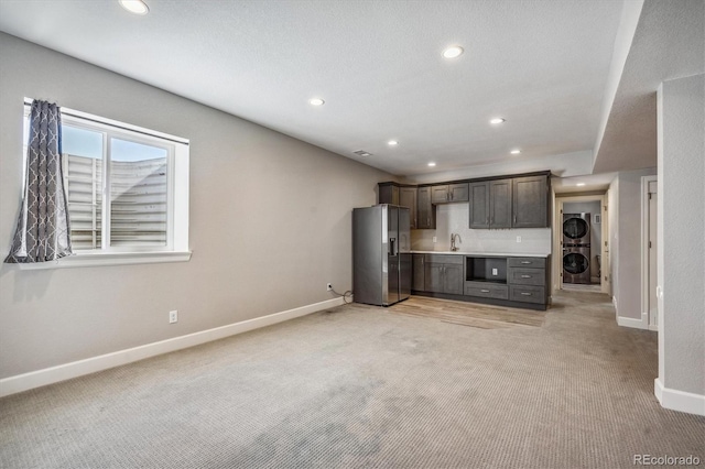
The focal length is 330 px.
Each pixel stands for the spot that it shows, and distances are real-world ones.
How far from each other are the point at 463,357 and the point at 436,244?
3.87 m

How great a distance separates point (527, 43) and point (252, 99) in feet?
8.20

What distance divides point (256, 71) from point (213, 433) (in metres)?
2.71

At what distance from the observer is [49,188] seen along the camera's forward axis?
2.48 m

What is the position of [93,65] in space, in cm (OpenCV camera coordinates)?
(-218, -142, 275)

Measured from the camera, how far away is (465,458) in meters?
1.71

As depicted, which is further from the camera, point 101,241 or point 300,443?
point 101,241

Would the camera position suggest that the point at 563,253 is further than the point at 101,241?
Yes

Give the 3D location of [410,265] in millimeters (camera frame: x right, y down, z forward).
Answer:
(1098, 596, 6211)

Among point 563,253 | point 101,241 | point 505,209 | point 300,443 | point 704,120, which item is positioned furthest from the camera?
point 563,253

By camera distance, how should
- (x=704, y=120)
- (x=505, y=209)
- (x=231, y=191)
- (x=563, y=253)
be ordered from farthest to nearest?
(x=563, y=253) → (x=505, y=209) → (x=231, y=191) → (x=704, y=120)

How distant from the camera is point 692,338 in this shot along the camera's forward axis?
219 centimetres

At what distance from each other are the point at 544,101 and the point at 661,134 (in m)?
1.28

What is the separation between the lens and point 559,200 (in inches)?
289

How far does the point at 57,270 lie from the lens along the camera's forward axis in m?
2.58

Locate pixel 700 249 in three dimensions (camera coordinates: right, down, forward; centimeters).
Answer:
(230, 10, 217)

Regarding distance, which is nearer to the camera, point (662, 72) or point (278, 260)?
point (662, 72)

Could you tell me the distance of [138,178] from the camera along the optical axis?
127 inches

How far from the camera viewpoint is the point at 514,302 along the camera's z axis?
5387mm

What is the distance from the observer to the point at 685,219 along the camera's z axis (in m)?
2.20

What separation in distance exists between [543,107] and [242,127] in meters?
3.40

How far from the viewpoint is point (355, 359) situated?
10.2 feet

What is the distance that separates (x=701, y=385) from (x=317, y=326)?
3.44m
